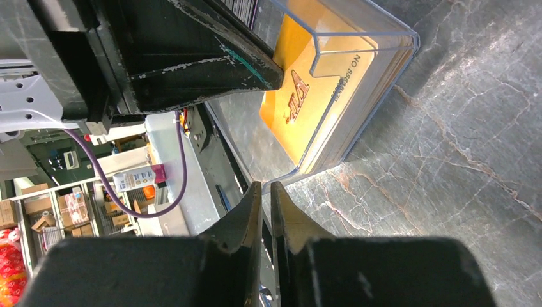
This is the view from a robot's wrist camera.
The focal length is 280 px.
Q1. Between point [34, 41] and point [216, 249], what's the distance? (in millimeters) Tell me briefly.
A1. I'd say 105 mm.

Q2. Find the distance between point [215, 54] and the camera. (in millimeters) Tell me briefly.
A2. Point [215, 54] sits about 137 mm away.

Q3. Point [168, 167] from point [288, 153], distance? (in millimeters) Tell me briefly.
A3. Estimated: 614 mm.

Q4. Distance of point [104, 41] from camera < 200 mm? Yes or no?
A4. yes

